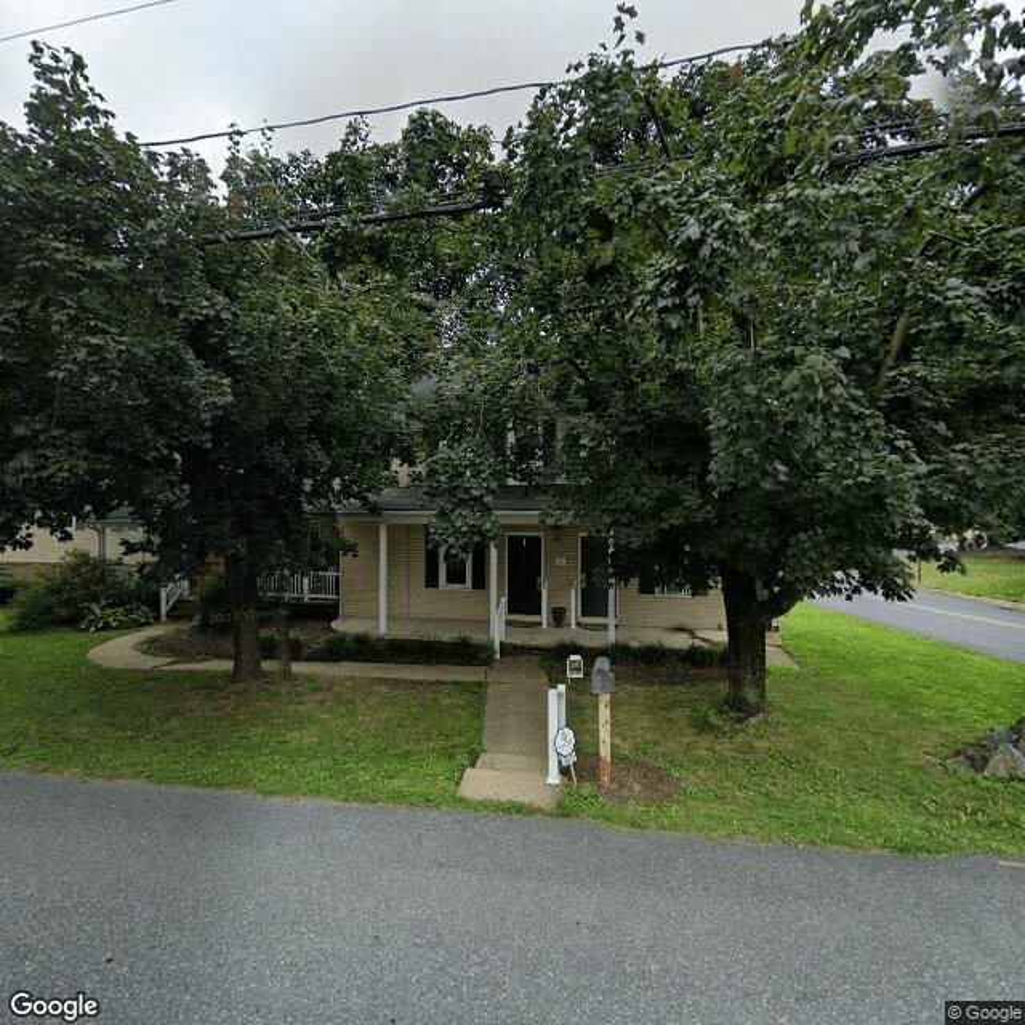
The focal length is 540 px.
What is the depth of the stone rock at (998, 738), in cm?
565.4
